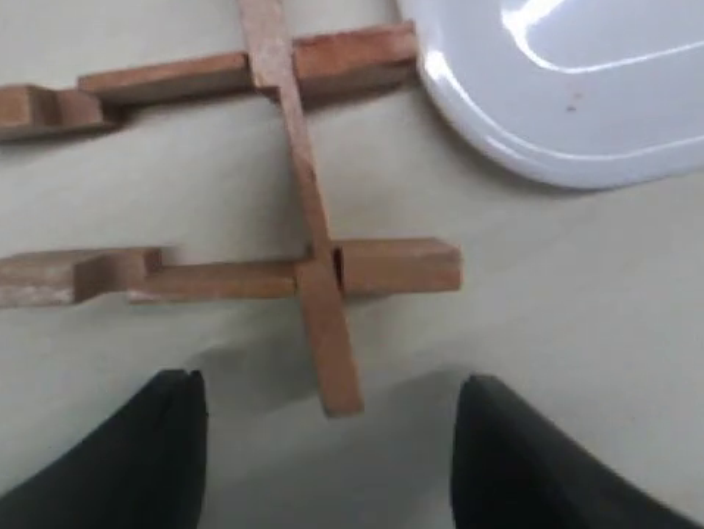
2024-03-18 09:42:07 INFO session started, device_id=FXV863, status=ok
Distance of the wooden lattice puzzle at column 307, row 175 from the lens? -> 10.7 cm
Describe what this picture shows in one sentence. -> Brown wooden pieces fitted together in a crossing pattern lie on a pale surface beside a white dish or tray with rounded corners, with two dark gripper fingers at the bottom edge.
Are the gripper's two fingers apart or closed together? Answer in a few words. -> Apart, with a gap between
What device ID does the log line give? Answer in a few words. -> FXV863
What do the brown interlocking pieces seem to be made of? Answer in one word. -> Wood
